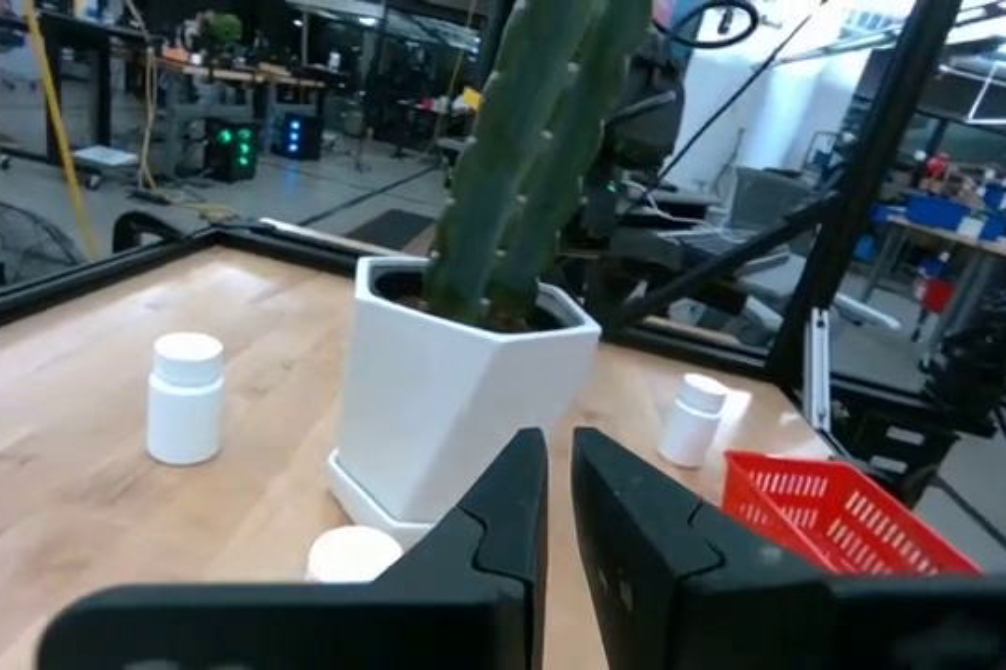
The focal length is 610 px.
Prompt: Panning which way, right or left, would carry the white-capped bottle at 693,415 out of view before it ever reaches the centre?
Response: Left.

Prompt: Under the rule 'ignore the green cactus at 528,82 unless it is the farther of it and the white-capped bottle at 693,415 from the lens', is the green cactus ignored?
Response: Yes.

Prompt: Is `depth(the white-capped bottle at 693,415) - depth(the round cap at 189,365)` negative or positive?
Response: Positive.

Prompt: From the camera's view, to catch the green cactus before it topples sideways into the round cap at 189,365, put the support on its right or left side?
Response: Left.

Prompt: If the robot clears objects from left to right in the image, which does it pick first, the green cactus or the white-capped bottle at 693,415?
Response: The green cactus.

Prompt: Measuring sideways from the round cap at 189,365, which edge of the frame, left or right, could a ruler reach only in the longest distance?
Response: Right.

